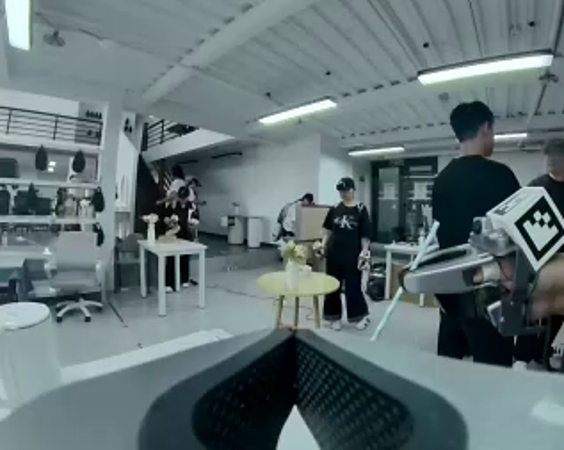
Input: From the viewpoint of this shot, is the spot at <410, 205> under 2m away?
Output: nope
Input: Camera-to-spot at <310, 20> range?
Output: 1.92m
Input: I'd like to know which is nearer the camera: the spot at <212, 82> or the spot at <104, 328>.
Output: the spot at <104, 328>
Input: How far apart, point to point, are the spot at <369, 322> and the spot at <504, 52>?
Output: 3.16m
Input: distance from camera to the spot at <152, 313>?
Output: 2.83m
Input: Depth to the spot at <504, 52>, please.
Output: 1.88m
